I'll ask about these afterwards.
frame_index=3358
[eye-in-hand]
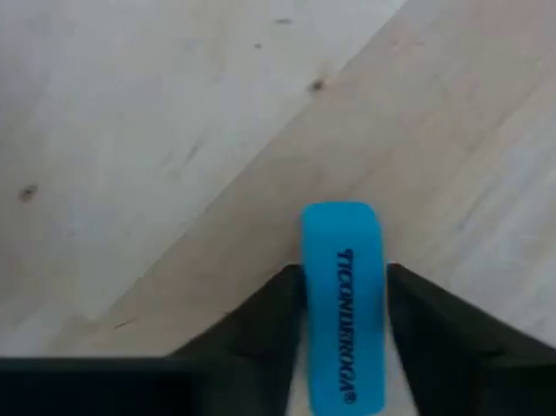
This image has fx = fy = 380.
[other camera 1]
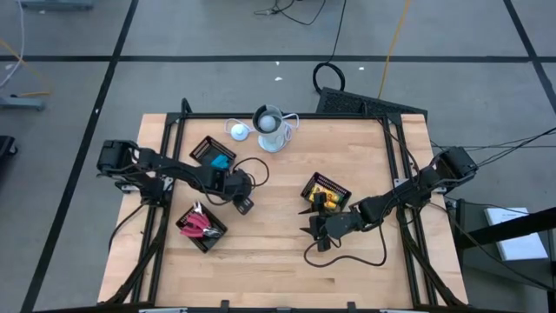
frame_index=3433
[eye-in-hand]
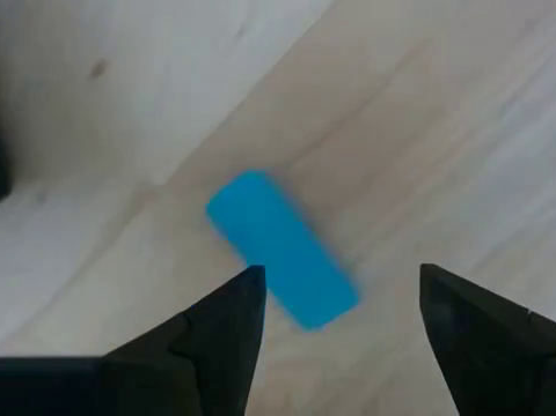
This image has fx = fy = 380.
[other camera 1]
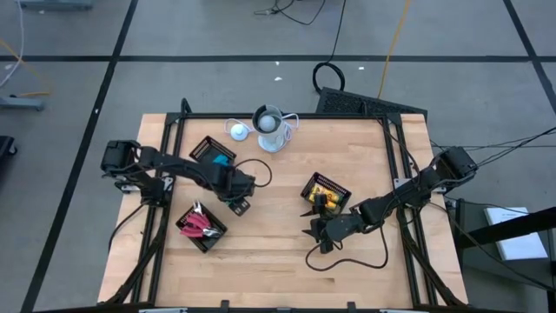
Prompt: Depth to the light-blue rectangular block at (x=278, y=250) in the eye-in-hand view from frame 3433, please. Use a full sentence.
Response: The distance from the camera to the light-blue rectangular block at (x=278, y=250) in the eye-in-hand view from frame 3433 is 11.2 centimeters.

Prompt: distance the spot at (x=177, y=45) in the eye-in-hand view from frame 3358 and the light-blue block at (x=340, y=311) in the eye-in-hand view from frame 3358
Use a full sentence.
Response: The estimated distance from the light-blue block at (x=340, y=311) in the eye-in-hand view from frame 3358 to the spot at (x=177, y=45) in the eye-in-hand view from frame 3358 is 7.1 centimeters.

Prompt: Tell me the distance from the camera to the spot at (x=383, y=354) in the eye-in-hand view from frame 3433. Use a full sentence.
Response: The estimated depth of the spot at (x=383, y=354) in the eye-in-hand view from frame 3433 from the camera is 12.1 centimeters.

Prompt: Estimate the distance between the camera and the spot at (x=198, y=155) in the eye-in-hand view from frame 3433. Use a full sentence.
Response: The depth at the spot at (x=198, y=155) in the eye-in-hand view from frame 3433 is 11.0 centimeters.

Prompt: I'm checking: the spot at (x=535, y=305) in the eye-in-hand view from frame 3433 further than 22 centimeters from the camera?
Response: No.

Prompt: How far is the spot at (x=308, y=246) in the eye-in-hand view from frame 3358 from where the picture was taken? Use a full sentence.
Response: The camera sees the spot at (x=308, y=246) in the eye-in-hand view from frame 3358 at a depth of 8.8 centimeters.

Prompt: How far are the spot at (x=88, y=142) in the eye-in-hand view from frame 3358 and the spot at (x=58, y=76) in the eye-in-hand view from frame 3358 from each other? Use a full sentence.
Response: Measured in 3D, the distance from the spot at (x=88, y=142) in the eye-in-hand view from frame 3358 to the spot at (x=58, y=76) in the eye-in-hand view from frame 3358 is 1.5 centimeters.

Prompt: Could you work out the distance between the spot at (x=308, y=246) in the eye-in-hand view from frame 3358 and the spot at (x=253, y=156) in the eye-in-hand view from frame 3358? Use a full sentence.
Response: distance from the spot at (x=308, y=246) in the eye-in-hand view from frame 3358 to the spot at (x=253, y=156) in the eye-in-hand view from frame 3358 is roughly 2.5 centimeters

